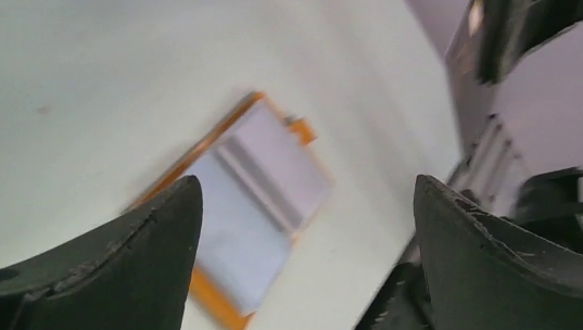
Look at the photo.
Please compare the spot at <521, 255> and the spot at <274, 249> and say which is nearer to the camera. spot at <521, 255>
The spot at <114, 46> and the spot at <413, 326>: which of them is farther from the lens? spot at <413, 326>
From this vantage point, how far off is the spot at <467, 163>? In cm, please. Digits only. 58.8
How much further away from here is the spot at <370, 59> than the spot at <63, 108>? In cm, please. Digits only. 24.4
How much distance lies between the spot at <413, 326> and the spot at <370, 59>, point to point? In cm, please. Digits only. 28.3
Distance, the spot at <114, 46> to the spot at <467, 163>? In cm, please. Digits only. 44.8
